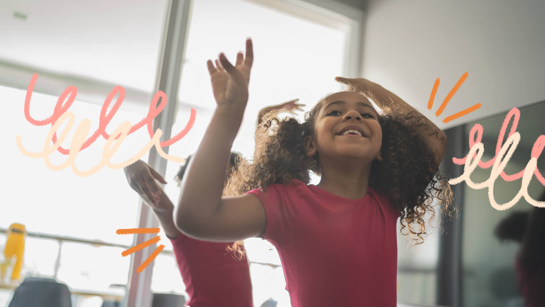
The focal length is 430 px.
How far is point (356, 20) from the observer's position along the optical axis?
2863 millimetres

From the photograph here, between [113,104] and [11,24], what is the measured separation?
0.60 m

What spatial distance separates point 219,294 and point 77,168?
3.91ft

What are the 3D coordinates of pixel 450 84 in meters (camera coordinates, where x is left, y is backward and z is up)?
(-0.83, -2.00, 0.32)

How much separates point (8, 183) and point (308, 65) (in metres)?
1.80

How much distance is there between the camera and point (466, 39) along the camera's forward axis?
1951mm

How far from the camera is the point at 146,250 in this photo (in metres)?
2.14

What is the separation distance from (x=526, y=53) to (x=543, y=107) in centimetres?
28

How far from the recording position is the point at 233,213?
61 cm

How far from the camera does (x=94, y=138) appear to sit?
6.84ft

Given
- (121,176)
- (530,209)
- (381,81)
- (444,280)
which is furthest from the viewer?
(381,81)

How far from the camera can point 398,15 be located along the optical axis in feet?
8.20

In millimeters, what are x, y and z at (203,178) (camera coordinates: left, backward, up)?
(92, -568, -33)

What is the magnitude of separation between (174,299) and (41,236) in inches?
27.0

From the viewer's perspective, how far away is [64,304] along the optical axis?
186cm

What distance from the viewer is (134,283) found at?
6.90 ft

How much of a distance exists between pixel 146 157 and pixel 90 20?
30.4 inches

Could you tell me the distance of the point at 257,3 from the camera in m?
2.63

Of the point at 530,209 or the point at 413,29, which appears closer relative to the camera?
the point at 530,209

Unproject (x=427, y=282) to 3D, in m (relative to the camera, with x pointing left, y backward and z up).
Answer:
(-0.69, -1.91, -0.57)

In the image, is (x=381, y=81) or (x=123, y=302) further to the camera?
(x=381, y=81)

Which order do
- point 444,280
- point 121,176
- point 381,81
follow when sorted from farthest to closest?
point 381,81
point 121,176
point 444,280

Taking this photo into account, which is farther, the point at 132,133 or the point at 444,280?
the point at 132,133
